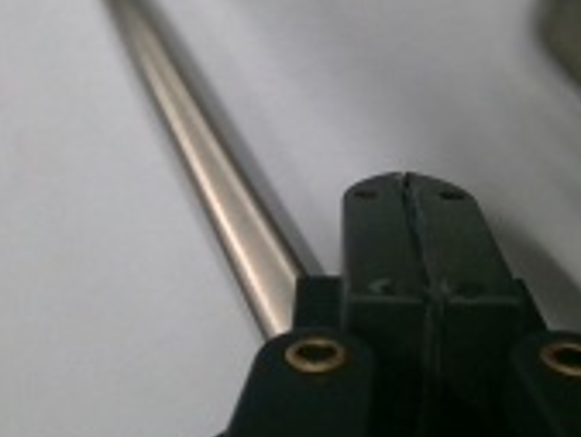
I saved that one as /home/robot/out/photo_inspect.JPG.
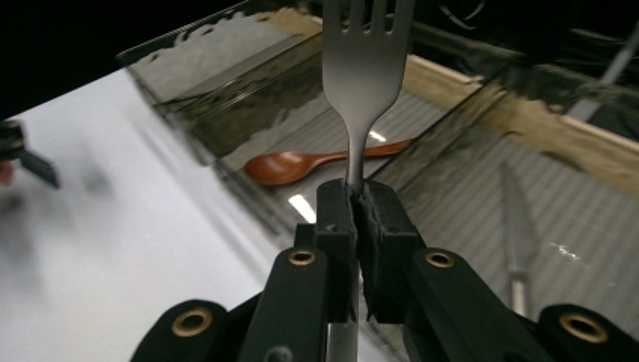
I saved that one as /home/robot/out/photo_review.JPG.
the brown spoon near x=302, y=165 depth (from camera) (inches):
12
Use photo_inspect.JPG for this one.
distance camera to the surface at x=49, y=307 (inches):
5
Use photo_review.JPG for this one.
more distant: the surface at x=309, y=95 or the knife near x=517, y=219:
surface at x=309, y=95
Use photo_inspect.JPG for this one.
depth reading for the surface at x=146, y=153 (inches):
5
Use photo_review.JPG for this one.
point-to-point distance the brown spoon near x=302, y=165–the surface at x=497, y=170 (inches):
7
